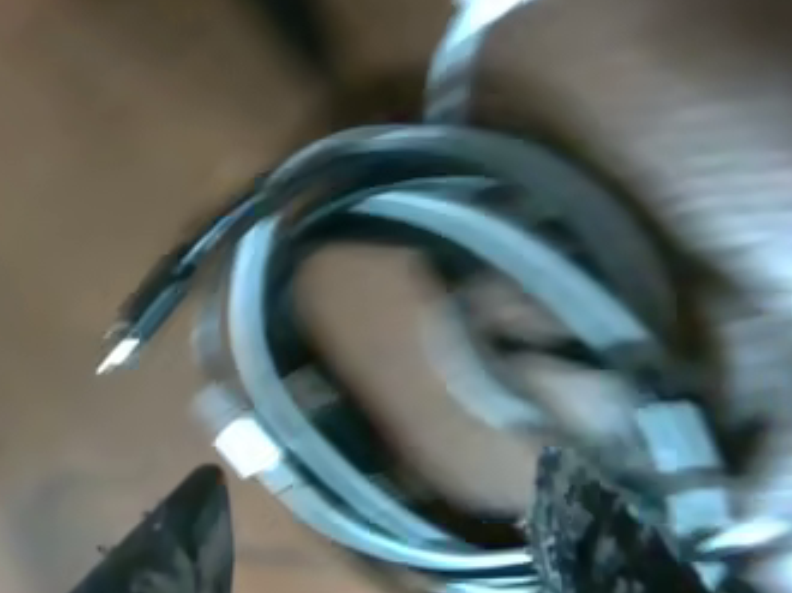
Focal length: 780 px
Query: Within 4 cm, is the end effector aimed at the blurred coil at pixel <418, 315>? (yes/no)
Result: yes
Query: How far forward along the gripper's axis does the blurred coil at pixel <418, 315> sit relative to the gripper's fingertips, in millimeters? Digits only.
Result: 89
